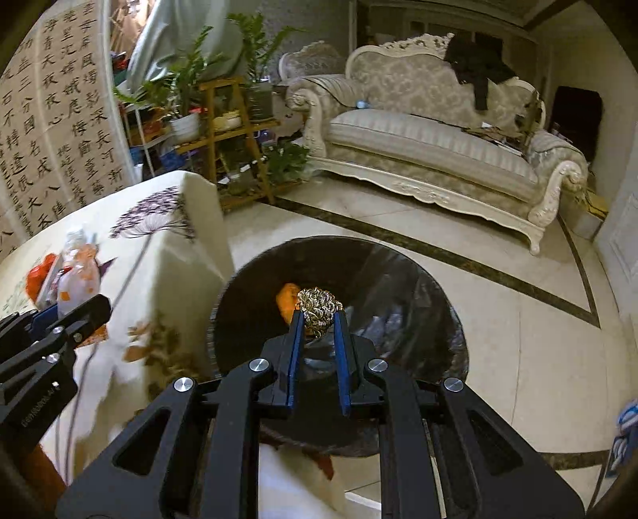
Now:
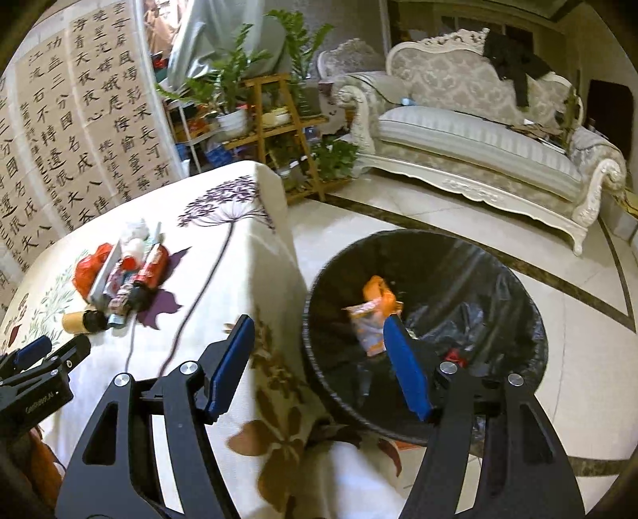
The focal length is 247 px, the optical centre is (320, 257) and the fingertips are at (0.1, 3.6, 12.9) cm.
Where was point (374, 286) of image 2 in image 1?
[286, 294]
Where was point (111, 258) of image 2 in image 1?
[54, 268]
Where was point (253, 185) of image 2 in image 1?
[177, 196]
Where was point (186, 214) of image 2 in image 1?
[118, 226]
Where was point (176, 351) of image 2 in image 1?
[95, 352]
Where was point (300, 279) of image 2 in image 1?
[220, 285]
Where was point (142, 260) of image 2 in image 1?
[78, 270]
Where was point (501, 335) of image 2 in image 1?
[420, 343]
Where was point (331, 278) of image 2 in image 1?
[242, 284]
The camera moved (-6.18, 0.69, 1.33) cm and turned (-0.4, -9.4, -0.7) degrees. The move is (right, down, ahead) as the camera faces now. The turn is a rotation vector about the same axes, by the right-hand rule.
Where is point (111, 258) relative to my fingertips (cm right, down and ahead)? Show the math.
Match in image 1: (54, 268)
Lens distortion: too large to triangulate
Depth ≈ 20.2 cm
Right of the camera ≈ -23.3 cm
Down from the camera ≈ 0.1 cm
From the fingertips = (right, down, depth) - fingertips = (-23.3, 0.1, 20.2) - (0.1, 3.6, 12.9) = (-23.4, -3.5, 7.3) cm
Is that point where the fingertips would close? no
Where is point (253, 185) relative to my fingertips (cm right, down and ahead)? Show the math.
Match in image 1: (177, 196)
Lens distortion: too large to triangulate
Depth ≈ 32.3 cm
Right of the camera ≈ -9.2 cm
Down from the camera ≈ -10.0 cm
From the fingertips = (right, down, depth) - fingertips = (-9.2, -10.0, 32.3) - (0.1, 3.6, 12.9) = (-9.3, -13.6, 19.4) cm
Is that point where the fingertips would close? no
